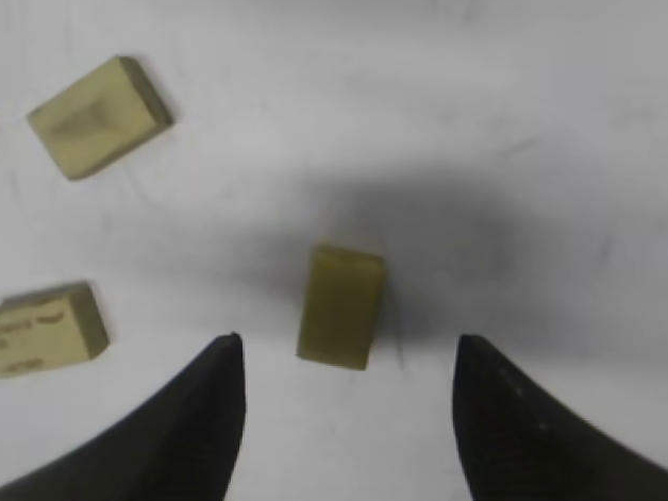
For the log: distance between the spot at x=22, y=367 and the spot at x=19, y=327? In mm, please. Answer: 13
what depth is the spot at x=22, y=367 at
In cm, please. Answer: 16.4
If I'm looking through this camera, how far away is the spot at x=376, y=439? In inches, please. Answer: 6.9
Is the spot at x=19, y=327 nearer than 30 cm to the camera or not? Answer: Yes.
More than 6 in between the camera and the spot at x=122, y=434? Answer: No.
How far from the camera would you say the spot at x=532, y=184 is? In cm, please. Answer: 15.0
